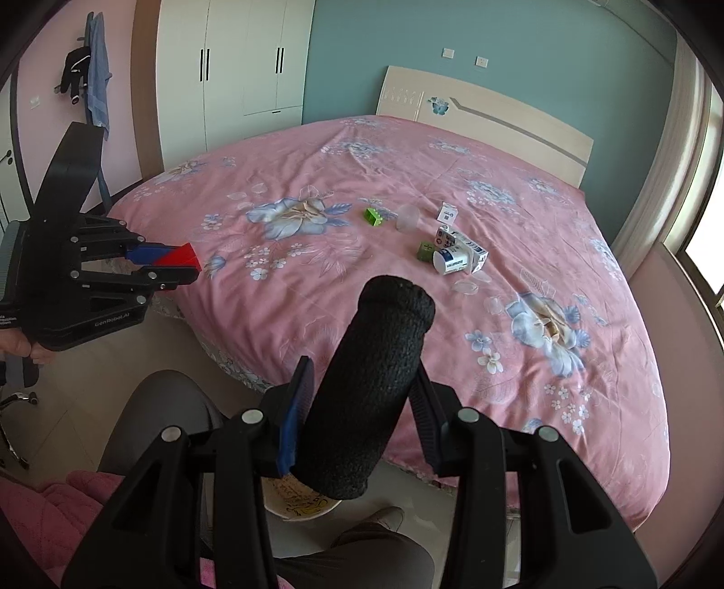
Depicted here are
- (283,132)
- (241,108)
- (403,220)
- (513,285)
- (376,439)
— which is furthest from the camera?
(241,108)

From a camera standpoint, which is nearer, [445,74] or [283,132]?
[283,132]

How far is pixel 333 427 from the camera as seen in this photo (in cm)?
8.2

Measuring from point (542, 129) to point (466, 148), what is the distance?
0.735 meters

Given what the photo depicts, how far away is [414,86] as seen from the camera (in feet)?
5.687

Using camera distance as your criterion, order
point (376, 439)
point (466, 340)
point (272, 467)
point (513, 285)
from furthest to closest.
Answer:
1. point (513, 285)
2. point (466, 340)
3. point (376, 439)
4. point (272, 467)

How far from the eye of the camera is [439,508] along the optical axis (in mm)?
635

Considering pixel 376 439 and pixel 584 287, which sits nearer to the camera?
pixel 376 439

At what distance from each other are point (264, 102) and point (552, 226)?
7.860ft

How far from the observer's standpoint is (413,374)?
9.7 cm

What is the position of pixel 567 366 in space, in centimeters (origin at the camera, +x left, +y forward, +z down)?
(-38.7, 39.7, 12.9)

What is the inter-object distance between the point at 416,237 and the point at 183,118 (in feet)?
6.333

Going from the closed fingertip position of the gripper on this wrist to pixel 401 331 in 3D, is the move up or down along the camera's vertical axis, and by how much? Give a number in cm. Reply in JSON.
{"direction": "up", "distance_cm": 2.4}

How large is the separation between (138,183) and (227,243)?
90.14 inches

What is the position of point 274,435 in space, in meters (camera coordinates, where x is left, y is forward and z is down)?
(0.025, 0.071, 0.040)

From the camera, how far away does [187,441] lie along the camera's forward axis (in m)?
0.063

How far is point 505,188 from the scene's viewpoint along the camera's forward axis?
41.66 inches

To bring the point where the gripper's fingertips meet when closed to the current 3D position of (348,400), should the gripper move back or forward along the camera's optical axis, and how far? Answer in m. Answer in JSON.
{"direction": "back", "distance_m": 0.043}

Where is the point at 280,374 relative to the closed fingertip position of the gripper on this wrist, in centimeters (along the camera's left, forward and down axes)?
(13.0, 30.0, 9.0)

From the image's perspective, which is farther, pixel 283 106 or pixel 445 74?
pixel 283 106

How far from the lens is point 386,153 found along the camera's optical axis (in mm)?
1102

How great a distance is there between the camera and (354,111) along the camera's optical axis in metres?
2.179

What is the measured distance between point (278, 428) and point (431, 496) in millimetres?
853

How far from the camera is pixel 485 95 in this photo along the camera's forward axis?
60.31 inches

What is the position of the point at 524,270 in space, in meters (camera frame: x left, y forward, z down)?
(-0.398, 0.582, -0.064)

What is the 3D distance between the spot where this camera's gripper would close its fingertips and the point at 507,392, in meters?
0.339

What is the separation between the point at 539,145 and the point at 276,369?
88.47 inches
